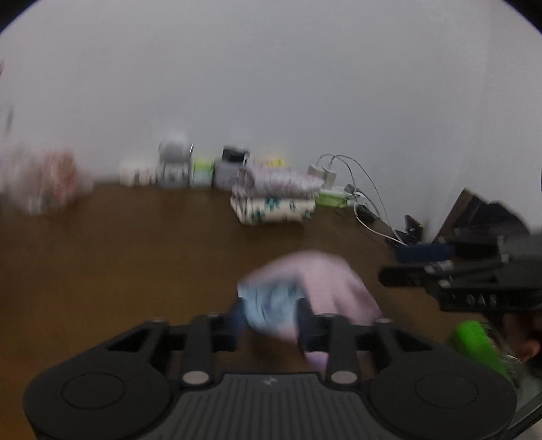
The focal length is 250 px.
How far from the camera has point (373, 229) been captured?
512 millimetres

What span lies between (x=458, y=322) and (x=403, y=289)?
10.8 cm

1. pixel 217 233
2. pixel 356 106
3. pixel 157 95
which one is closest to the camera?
pixel 217 233

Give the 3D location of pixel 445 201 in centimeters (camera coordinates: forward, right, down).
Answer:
(107.2, 91.8, -22.5)

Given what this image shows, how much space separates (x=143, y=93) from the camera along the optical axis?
487 millimetres

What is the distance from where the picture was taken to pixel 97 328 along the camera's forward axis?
0.182 meters

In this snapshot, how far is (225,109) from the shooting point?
586 millimetres

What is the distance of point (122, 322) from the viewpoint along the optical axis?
0.649ft

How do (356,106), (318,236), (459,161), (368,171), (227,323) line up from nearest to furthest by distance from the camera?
(227,323) → (318,236) → (356,106) → (368,171) → (459,161)

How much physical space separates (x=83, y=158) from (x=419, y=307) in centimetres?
80.1

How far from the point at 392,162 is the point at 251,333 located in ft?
2.855

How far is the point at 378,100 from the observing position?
683 mm

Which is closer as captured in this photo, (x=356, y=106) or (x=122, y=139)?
(x=122, y=139)

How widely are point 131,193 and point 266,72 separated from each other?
46.2 cm

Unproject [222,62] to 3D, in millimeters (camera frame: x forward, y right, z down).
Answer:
(510, -123, -464)

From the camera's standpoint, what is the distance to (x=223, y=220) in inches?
16.04

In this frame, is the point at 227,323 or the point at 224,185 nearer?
the point at 227,323

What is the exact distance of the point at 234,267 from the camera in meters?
0.307

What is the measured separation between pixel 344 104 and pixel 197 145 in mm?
457

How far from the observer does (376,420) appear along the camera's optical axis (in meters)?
0.043

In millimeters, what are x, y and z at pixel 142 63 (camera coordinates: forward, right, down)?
(440, -317, -449)

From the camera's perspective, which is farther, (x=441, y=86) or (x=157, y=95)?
(x=441, y=86)

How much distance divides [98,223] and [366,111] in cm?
80.0
